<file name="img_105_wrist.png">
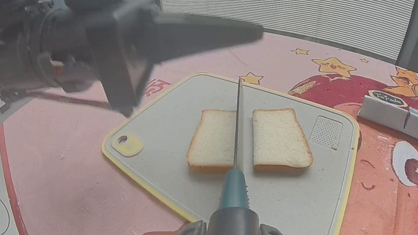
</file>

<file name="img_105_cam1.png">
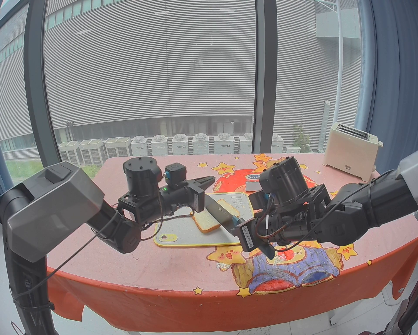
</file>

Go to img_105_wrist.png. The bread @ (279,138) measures 55 millimeters across.
